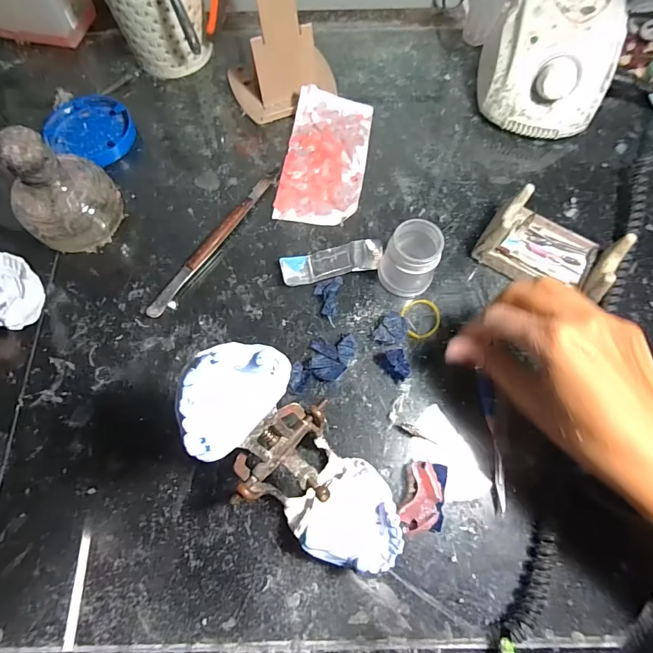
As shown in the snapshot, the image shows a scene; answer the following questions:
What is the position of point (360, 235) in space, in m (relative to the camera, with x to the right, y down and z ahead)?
(0.030, -0.081, 0.355)

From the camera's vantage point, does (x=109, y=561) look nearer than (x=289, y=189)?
Yes

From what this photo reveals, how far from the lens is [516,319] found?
0.762 ft

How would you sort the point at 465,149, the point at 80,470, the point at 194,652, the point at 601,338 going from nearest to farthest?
the point at 601,338 < the point at 194,652 < the point at 80,470 < the point at 465,149

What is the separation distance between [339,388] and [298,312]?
0.069m

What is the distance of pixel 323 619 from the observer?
0.841ft

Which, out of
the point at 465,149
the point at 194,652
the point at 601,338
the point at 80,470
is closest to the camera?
the point at 601,338

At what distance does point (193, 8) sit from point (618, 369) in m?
0.451

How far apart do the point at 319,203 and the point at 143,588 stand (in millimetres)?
316

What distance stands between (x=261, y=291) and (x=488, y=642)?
0.279 m

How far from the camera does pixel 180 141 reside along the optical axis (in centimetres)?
38.4

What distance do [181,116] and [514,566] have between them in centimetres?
47.0

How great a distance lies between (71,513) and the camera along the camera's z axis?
272mm

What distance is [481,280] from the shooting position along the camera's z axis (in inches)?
13.36

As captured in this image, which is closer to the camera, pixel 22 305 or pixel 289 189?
pixel 22 305

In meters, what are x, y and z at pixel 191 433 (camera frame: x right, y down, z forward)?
(-0.060, 0.047, 0.179)

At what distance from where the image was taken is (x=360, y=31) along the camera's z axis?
17.36 inches

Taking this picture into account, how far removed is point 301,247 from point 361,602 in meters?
0.260

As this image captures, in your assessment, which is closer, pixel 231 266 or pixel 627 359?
pixel 627 359

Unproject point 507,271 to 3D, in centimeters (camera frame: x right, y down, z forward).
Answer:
(14.9, -4.6, 33.4)

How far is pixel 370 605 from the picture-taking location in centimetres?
25.9

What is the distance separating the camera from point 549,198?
14.45 inches

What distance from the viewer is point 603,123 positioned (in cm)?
39.9
